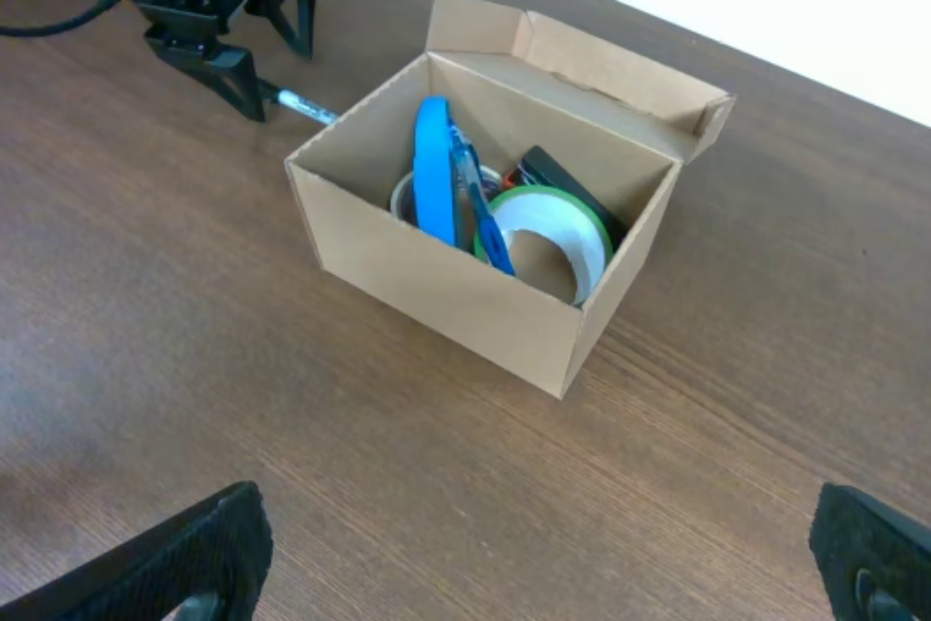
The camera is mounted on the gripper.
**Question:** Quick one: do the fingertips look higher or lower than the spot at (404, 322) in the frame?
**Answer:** Lower

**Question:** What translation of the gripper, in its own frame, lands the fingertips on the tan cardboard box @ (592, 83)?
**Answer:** Right: 3.5 cm, then up: 4.0 cm, then forward: 43.6 cm

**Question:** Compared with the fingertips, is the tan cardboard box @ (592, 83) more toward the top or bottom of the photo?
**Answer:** Top

